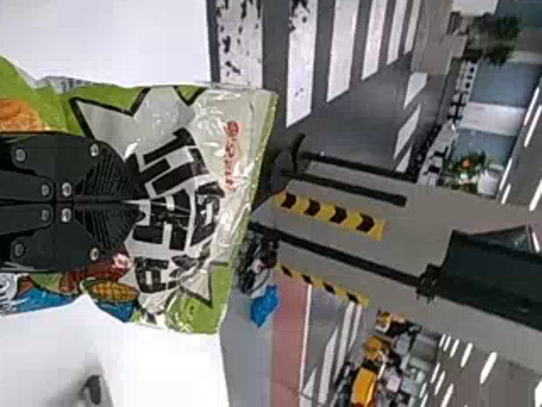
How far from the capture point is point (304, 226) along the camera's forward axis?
8.831 ft

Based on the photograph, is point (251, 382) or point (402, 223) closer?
point (402, 223)

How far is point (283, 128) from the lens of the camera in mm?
2562

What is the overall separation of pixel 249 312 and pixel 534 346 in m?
1.867

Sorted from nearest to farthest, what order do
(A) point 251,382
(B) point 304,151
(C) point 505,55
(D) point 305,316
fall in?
(B) point 304,151 < (A) point 251,382 < (D) point 305,316 < (C) point 505,55

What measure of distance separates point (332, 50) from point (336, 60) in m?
0.123

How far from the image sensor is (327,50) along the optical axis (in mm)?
2867

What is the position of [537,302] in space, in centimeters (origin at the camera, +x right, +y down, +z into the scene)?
(99.6, 37.1, 141.1)

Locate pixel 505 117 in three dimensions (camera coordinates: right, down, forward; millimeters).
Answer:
(8158, -2990, 13080)

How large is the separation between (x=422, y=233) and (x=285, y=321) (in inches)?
86.84

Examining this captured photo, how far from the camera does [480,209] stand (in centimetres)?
261.9

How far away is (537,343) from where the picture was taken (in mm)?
2182

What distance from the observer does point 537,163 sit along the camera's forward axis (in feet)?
27.915

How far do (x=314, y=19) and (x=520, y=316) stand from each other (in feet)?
6.935

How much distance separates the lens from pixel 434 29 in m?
5.976

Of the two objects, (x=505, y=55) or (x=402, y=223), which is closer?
(x=402, y=223)

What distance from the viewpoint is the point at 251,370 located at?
3361 mm
